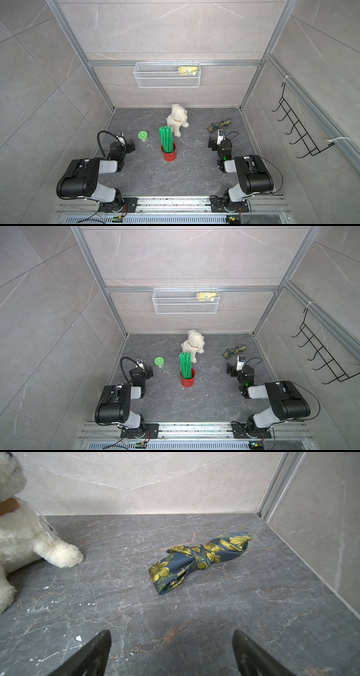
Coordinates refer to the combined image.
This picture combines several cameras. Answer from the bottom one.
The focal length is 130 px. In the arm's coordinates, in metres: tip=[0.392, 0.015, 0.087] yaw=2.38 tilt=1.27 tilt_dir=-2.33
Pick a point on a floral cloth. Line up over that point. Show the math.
Floral cloth: at (199, 556)
Spot straight below the gripper: (174, 660)
Error right in the image: about 0.041 m
Error up in the image: about 0.128 m
Image right, in the arm's axes = (cos(yaw), sin(yaw)) = (cos(2.38), sin(2.38)) = (-0.724, 0.690)
Image up, in the arm's axes = (-sin(yaw), cos(yaw)) = (-0.690, -0.724)
Move = error right * image right + error up * image up = 0.041 * (-0.724, 0.690) + 0.128 * (-0.690, -0.724) = (-0.118, -0.064) m
Target = tip + move = (0.392, 0.015) + (-0.118, -0.064) = (0.274, -0.049) m
Distance to move = sqrt((-0.118)^2 + (-0.064)^2) = 0.134 m
Already lined up (within 0.02 m)? 0.134 >= 0.02, so no
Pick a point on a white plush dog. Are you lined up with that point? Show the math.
White plush dog: at (23, 535)
Spot straight below the gripper: (174, 660)
Error right in the image: about -0.229 m
Error up in the image: about 0.130 m
Image right, in the arm's axes = (cos(yaw), sin(yaw)) = (cos(2.38), sin(2.38)) = (-0.724, 0.690)
Image up, in the arm's axes = (-sin(yaw), cos(yaw)) = (-0.690, -0.724)
Move = error right * image right + error up * image up = -0.229 * (-0.724, 0.690) + 0.130 * (-0.690, -0.724) = (0.076, -0.252) m
Target = tip + move = (0.392, 0.015) + (0.076, -0.252) = (0.468, -0.237) m
Distance to move = sqrt(0.076^2 + (-0.252)^2) = 0.263 m
Lined up (within 0.02 m)? 0.263 >= 0.02, so no
